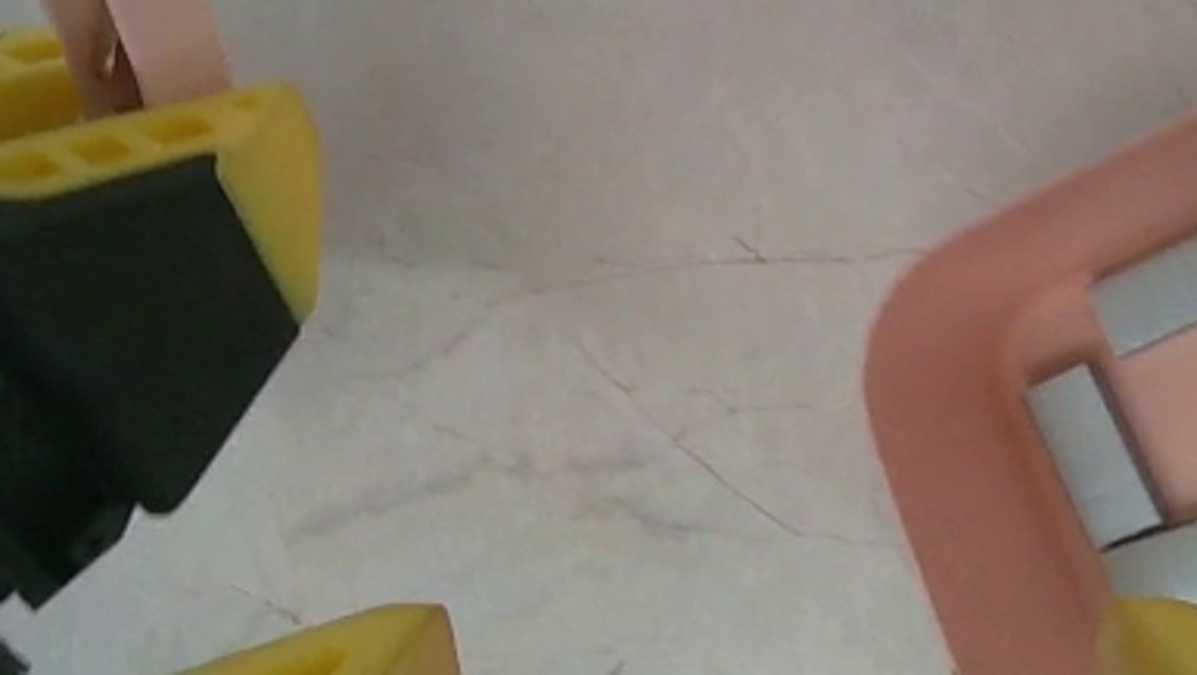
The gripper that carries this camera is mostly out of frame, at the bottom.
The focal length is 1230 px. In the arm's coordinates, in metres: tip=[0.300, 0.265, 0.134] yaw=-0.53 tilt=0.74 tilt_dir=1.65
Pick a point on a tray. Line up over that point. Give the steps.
Tray: at (968, 393)
Spot straight below the gripper: (1100, 506)
Gap right in the picture: about -0.017 m
Gap up in the picture: about 0.018 m
Picture right, in the arm's axes = (cos(yaw), sin(yaw)) = (cos(-0.53), sin(-0.53)) = (0.863, -0.506)
Picture up, in the arm's axes = (-sin(yaw), cos(yaw)) = (0.506, 0.863)
Move = gap right * picture right + gap up * picture up = -0.017 * (0.863, -0.506) + 0.018 * (0.506, 0.863) = (-0.006, 0.024) m
New position = tip + move = (0.300, 0.265) + (-0.006, 0.024) = (0.294, 0.289) m
Distance to move = sqrt((-0.006)^2 + 0.024^2) = 0.025 m
Lined up already (within 0.02 m)? 0.025 >= 0.02, so no
